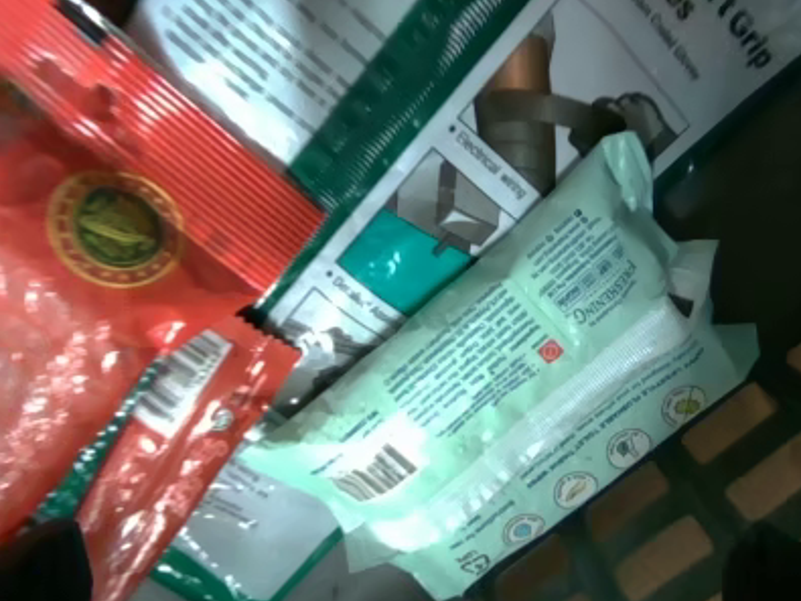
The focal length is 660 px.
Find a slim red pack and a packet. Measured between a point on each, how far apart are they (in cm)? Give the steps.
Slim red pack: at (205, 401), depth ≈ 18.0 cm
Packet: at (552, 366), depth ≈ 17.0 cm
Difference across the image ≈ 9.3 cm
Depth difference = 18.0 - 17.0 = 1.0 cm
Straight-line distance = √(difference across the image² + depth difference²) = √(9.3² + 1.0²) = 9.4 cm
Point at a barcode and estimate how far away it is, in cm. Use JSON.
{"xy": [368, 482], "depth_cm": 18.1}
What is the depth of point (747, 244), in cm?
18.2
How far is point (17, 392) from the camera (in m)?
0.16
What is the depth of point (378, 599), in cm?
22.7
